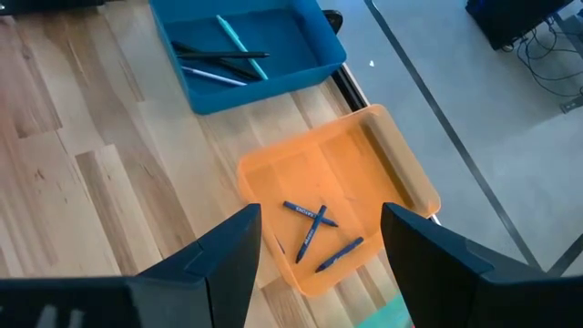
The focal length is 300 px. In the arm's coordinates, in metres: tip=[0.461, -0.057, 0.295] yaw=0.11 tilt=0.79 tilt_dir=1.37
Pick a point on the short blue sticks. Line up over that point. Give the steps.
Short blue sticks: at (312, 230)
Where the gripper would land: (235, 264)
Gap right in the image: about 0.103 m
Gap up in the image: about 0.046 m
Image right, in the arm's axes = (cos(yaw), sin(yaw)) = (cos(0.11), sin(0.11)) = (0.994, 0.110)
Image up, in the arm's axes = (-sin(yaw), cos(yaw)) = (-0.110, 0.994)
Move = gap right * image right + gap up * image up = 0.103 * (0.994, 0.110) + 0.046 * (-0.110, 0.994) = (0.097, 0.057) m
Goal = tip + move = (0.461, -0.057) + (0.097, 0.057) = (0.558, 0.000) m
Length of the move = sqrt(0.097^2 + 0.057^2) = 0.113 m
Lined up already (within 0.02 m)? 0.113 >= 0.02, so no
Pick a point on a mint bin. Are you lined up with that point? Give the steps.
Mint bin: at (392, 313)
Where the gripper would land: (235, 264)
Gap right in the image: about 0.229 m
Gap up in the image: about -0.064 m
Image right, in the arm's axes = (cos(yaw), sin(yaw)) = (cos(0.11), sin(0.11)) = (0.994, 0.110)
Image up, in the arm's axes = (-sin(yaw), cos(yaw)) = (-0.110, 0.994)
Move = gap right * image right + gap up * image up = 0.229 * (0.994, 0.110) + (-0.064) * (-0.110, 0.994) = (0.235, -0.038) m
Goal = tip + move = (0.461, -0.057) + (0.235, -0.038) = (0.696, -0.095) m
Length of the move = sqrt(0.235^2 + (-0.038)^2) = 0.238 m
Lined up (within 0.02 m)? 0.238 >= 0.02, so no
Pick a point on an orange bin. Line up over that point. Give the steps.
Orange bin: at (401, 173)
Where the gripper would land: (235, 264)
Gap right in the image: about 0.256 m
Gap up in the image: about 0.146 m
Image right, in the arm's axes = (cos(yaw), sin(yaw)) = (cos(0.11), sin(0.11)) = (0.994, 0.110)
Image up, in the arm's axes = (-sin(yaw), cos(yaw)) = (-0.110, 0.994)
Move = gap right * image right + gap up * image up = 0.256 * (0.994, 0.110) + 0.146 * (-0.110, 0.994) = (0.238, 0.173) m
Goal = tip + move = (0.461, -0.057) + (0.238, 0.173) = (0.699, 0.116) m
Length of the move = sqrt(0.238^2 + 0.173^2) = 0.294 m
Lined up already (within 0.02 m)? 0.294 >= 0.02, so no
